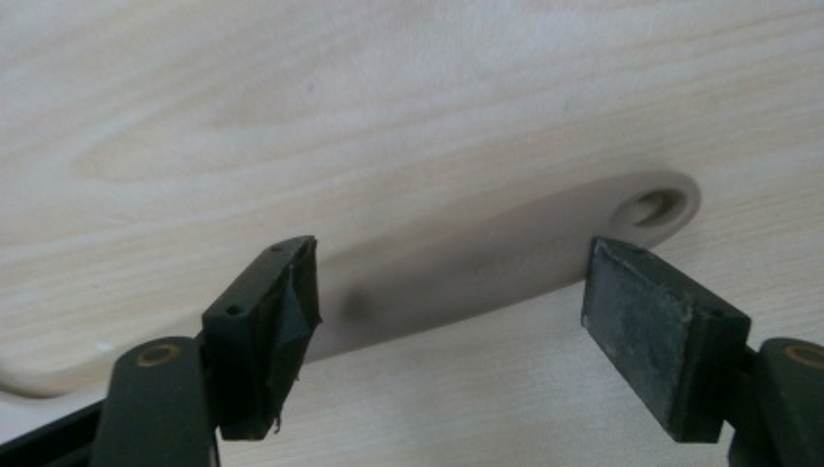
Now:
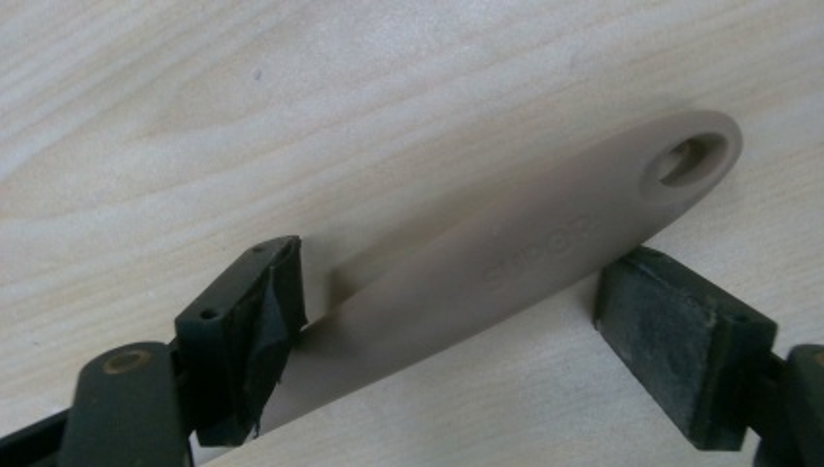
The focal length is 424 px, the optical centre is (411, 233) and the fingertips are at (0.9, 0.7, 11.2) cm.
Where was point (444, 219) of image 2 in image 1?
[447, 222]
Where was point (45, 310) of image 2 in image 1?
[107, 259]
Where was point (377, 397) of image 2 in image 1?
[372, 368]
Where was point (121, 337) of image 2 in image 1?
[165, 290]
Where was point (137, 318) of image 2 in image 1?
[181, 274]
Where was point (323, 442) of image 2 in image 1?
[321, 402]
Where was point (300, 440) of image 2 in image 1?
[302, 398]
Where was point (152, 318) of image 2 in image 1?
[194, 276]
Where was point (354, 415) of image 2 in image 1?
[351, 381]
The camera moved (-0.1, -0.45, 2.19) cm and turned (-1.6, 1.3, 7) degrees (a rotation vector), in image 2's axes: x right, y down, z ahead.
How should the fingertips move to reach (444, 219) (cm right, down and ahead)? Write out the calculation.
Same point in image 1: (447, 222)
Lens distortion: small
Corrected for the turn = (447, 222) rotated by (1.6, -1.3, -7) degrees = (435, 206)
Disparity in y = 206 - 219 = -13 px
Pixels from centre = 206 - 233 = -27 px
Depth = (focal length * move down - pixels from centre * move ahead) / disparity = (424 * (-0.45) - (-27) * 2.19) / (-13) = (-190.8 - (-59.13)) / (-13) = -131.67 / (-13) = 10.1 cm
Right of the camera = (x - centre x) * depth / focal length = (444 - 411) * 10.1 / 424 = 0.8 cm
Down from the camera = (y - centre y) * depth / focal length = (219 - 233) * 10.1 / 424 = -0.3 cm
Offset = (right, down, depth) - fingertips = (0.8, -0.3, 10.1) - (0.9, 0.7, 11.2) = (-0.1, -1.0, -1.1) cm
Is that point where the fingertips would close? maybe
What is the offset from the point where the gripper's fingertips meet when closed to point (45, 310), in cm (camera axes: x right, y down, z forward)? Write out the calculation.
Same point in image 1: (107, 259)
Lens distortion: small
Corrected for the turn = (107, 259) rotated by (1.6, -1.3, -7) degrees = (98, 285)
Disparity in x = 98 - 45 = 53 px
Pixels from centre = 98 - 411 = -313 px
Depth = (focal length * move right - pixels from centre * move ahead) / disparity = (424 * (-0.1) - (-313) * 2.19) / 53 = (-42.4 - (-685.47)) / 53 = 643.07 / 53 = 12.1 cm
Right of the camera = (x - centre x) * depth / focal length = (45 - 411) * 12.1 / 424 = -10.4 cm
Down from the camera = (y - centre y) * depth / focal length = (310 - 233) * 12.1 / 424 = 2.2 cm
Offset = (right, down, depth) - fingertips = (-10.4, 2.2, 12.1) - (0.9, 0.7, 11.2) = (-11.3, 1.5, 0.9) cm
Is that point where the fingertips would close? no
